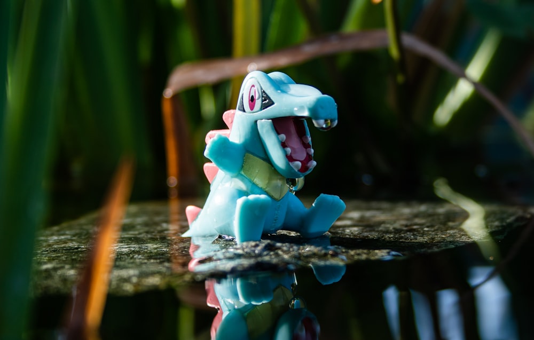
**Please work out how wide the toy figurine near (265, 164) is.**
Approx. 36 mm.

